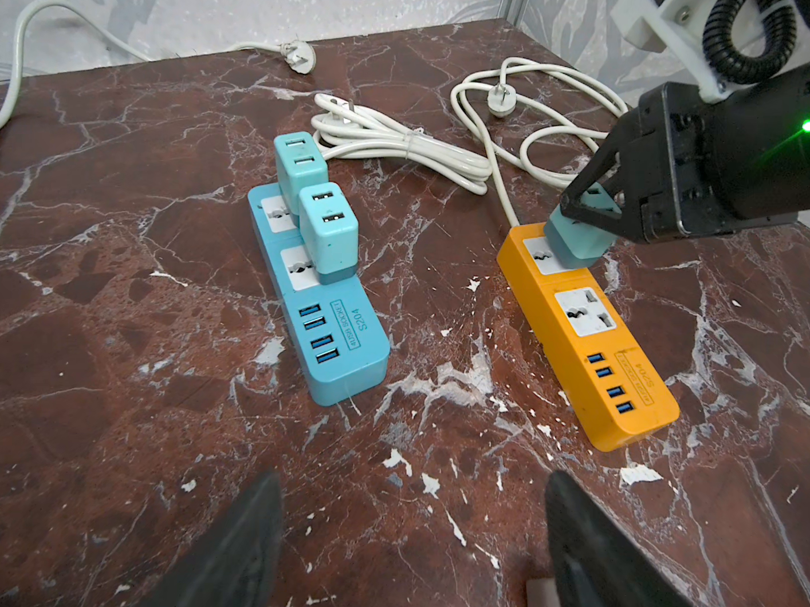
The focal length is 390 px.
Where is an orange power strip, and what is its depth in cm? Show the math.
Location: (584, 319)
Edges: (545, 353), (616, 312)
Apparent span = √((616 − 545)² + (353 − 312)²) = 82 px
Physical span ≈ 5.6 cm
Depth = focal length × physical span / apparent span = 390 × 5.6 / 82 = 26.6 cm
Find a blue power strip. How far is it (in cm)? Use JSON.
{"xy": [323, 312], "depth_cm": 23.8}
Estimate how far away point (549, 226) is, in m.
0.294
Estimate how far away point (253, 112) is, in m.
0.397
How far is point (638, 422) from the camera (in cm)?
22.9
